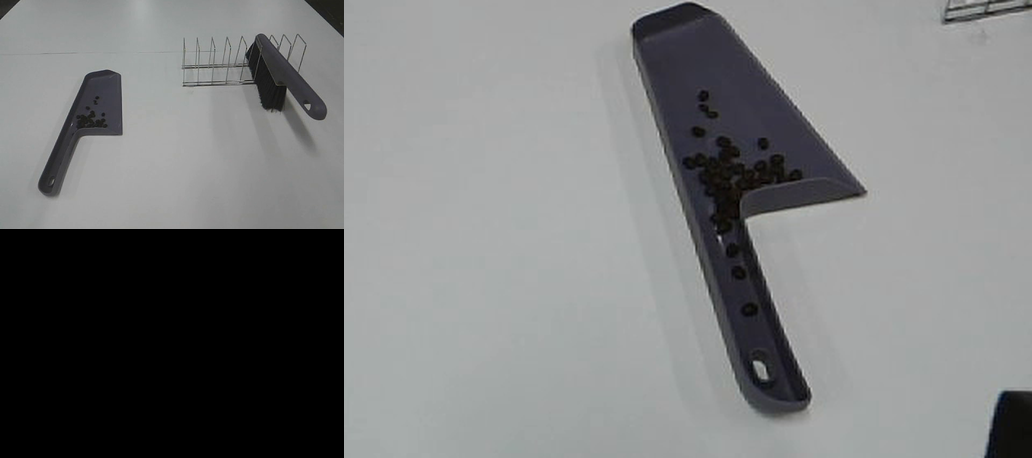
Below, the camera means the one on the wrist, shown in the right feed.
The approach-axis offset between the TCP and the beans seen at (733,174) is 37.5 cm.
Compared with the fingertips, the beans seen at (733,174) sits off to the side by 4.7 cm to the right.
